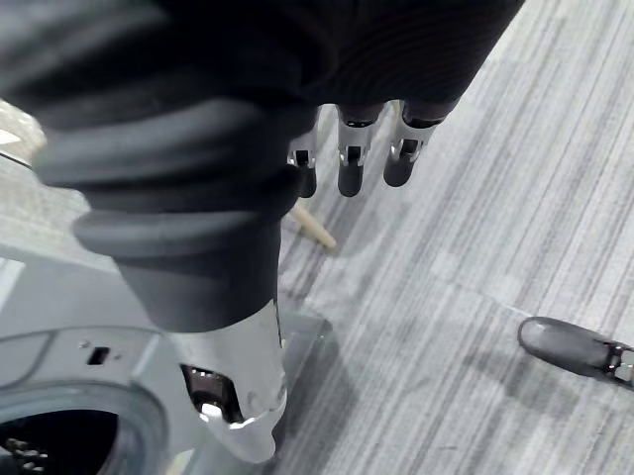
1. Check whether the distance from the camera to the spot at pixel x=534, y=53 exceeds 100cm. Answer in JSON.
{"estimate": false}
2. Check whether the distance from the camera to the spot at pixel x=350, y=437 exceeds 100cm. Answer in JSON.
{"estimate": false}
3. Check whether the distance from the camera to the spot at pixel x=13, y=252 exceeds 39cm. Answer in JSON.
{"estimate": false}
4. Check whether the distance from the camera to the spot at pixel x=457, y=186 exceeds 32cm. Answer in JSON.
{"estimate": true}
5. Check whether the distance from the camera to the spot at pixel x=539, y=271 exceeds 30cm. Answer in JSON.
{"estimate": true}
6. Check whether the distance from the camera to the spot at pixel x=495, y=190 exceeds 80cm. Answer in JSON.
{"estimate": false}
